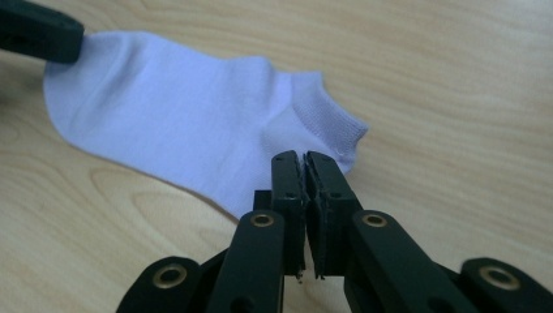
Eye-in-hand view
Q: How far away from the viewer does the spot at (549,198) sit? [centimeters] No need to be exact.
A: ~13 cm
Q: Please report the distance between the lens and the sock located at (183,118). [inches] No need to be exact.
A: ~6 in
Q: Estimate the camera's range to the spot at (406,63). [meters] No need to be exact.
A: ~0.17 m
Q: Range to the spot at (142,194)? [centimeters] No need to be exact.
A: ~14 cm
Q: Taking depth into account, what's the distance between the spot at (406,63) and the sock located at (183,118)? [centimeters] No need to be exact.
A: ~13 cm
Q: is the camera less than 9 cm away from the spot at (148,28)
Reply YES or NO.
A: NO
